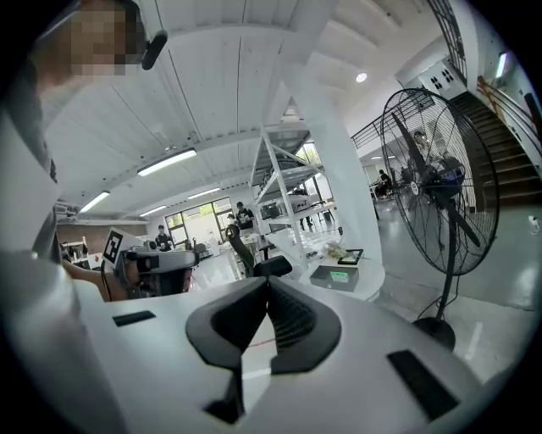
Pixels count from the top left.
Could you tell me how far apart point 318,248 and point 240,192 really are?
approx. 4.33 meters
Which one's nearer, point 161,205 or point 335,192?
point 335,192
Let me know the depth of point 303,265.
approx. 1.08 meters
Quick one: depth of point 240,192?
approx. 5.04 meters
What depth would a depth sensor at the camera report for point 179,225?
approx. 4.45 meters
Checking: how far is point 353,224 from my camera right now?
approx. 0.98 meters
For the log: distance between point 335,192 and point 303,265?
approx. 0.72 meters
